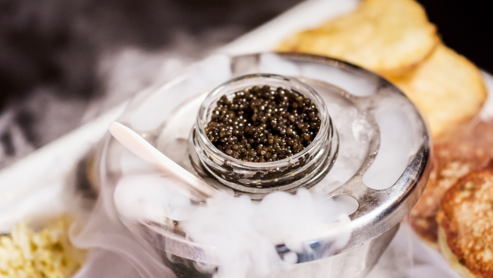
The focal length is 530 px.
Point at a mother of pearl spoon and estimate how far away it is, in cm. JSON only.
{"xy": [158, 158], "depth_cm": 22.0}
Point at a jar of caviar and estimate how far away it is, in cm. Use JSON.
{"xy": [278, 146], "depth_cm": 21.9}
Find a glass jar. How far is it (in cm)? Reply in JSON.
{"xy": [268, 171], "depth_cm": 21.0}
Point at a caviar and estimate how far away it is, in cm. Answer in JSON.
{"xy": [264, 124], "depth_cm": 23.2}
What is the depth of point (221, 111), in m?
0.240
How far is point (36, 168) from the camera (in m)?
0.312
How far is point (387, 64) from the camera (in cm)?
32.0
